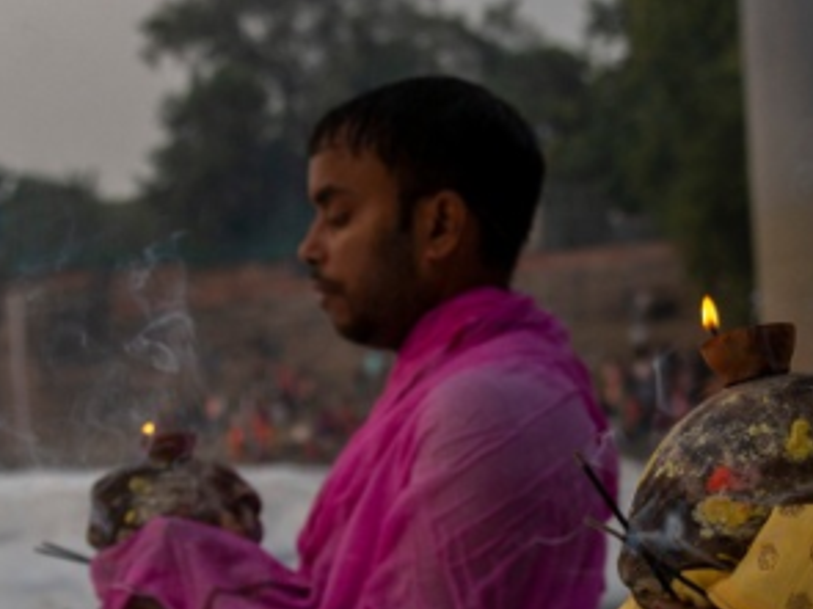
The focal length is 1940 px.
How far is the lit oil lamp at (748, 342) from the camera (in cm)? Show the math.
Edges: (700, 346), (795, 346)
Real size ≈ 7.8 cm
Size in the image = 795 - 700 = 95 px
Distance from the camera = focal length × real size / size in the image = 1940 × 7.8 / 95 = 159.3 cm
